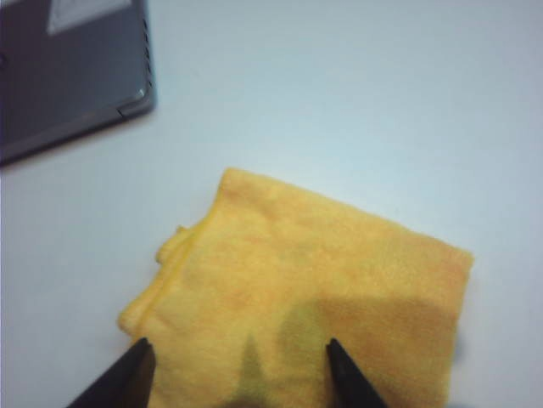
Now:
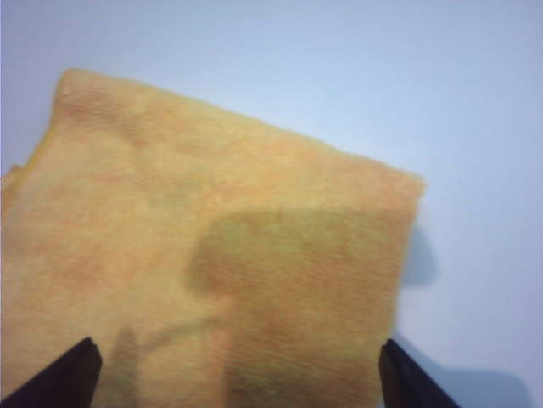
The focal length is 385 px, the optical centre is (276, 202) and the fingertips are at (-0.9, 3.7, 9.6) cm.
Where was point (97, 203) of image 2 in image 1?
[246, 255]
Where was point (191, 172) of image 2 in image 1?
[308, 239]
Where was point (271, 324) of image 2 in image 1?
[368, 343]
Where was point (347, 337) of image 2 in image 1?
[420, 358]
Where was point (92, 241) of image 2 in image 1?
[244, 280]
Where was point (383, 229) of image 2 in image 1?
[445, 286]
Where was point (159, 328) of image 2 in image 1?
[292, 340]
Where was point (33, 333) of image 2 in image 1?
[206, 337]
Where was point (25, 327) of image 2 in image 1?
[201, 332]
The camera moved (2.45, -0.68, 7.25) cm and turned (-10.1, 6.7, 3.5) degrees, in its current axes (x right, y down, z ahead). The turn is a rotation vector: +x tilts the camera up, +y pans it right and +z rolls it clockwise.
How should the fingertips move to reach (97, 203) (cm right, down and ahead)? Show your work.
Same point in image 1: (246, 255)
Lens distortion: small
Without the rotation = (246, 255) rotated by (10.1, -6.7, -3.5) degrees = (202, 190)
Shift in x = 202 - 97 = 105 px
Pixels from centre = 202 - 276 = -74 px
Depth = (focal length · move right - pixels from centre · move ahead) / shift = (385 · 2.45 - (-74) · 7.25) / 105 = (943.25 - (-536.5)) / 105 = 1479.75 / 105 = 14.1 cm
Right of the camera = (x - centre x) · depth / focal length = (97 - 276) · 14.1 / 385 = -6.6 cm
Down from the camera = (y - centre y) · depth / focal length = (203 - 202) · 14.1 / 385 = 0.0 cm
Offset = (right, down, depth) - fingertips = (-6.6, 0.0, 14.1) - (-0.9, 3.7, 9.6) = (-5.7, -3.7, 4.5) cm
Between the fingers? no
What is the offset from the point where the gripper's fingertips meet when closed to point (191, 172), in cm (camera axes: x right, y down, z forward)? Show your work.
Same point in image 1: (308, 239)
Lens distortion: small
Without the rotation = (308, 239) rotated by (10.1, -6.7, -3.5) degrees = (263, 170)
Shift in x = 263 - 191 = 72 px
Pixels from centre = 263 - 276 = -13 px
Depth = (focal length · move right - pixels from centre · move ahead) / shift = (385 · 2.45 - (-13) · 7.25) / 72 = (943.25 - (-94.25)) / 72 = 1037.5 / 72 = 14.4 cm
Right of the camera = (x - centre x) · depth / focal length = (191 - 276) · 14.4 / 385 = -3.2 cm
Down from the camera = (y - centre y) · depth / focal length = (172 - 202) · 14.4 / 385 = -1.1 cm
Offset = (right, down, depth) - fingertips = (-3.2, -1.1, 14.4) - (-0.9, 3.7, 9.6) = (-2.3, -4.8, 4.8) cm
Between the fingers? no
